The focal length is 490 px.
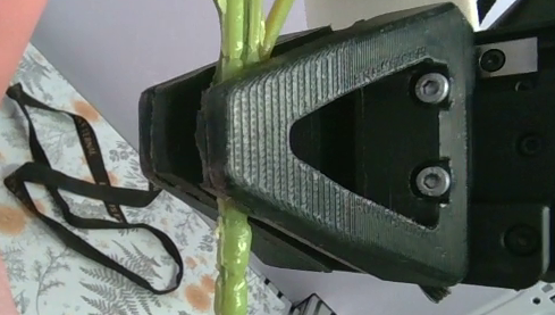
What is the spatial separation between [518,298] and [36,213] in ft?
1.59

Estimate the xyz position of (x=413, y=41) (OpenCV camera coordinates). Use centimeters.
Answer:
(2.8, -2.4, 10.6)

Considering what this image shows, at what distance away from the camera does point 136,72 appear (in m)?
0.81

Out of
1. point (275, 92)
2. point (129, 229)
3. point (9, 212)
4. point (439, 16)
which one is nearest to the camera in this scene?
point (275, 92)

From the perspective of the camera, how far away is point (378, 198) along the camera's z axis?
4.72 inches

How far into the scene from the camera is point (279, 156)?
0.263 ft

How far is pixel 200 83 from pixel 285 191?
2.7 centimetres

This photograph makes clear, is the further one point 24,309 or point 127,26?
point 127,26

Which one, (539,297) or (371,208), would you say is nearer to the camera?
(371,208)

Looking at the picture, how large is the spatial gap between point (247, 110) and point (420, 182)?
5.5cm

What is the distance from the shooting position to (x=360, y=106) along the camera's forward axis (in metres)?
0.12

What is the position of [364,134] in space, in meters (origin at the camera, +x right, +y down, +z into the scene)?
(0.020, -0.005, 0.121)

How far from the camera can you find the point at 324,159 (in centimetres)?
13.2

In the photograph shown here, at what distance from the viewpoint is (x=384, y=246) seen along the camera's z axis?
0.10 m

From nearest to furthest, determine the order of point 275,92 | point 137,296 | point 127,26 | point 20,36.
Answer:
1. point 275,92
2. point 20,36
3. point 137,296
4. point 127,26

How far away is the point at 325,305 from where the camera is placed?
2.713ft

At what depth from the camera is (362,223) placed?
95mm

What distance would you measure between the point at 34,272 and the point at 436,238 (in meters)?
0.46

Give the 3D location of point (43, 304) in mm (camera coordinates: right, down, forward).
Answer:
(-224, 140, 441)

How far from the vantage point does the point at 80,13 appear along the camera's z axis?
2.662ft

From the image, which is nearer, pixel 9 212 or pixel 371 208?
pixel 371 208

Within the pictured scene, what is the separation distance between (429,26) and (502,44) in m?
0.03

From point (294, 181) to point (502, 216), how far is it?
0.07 m
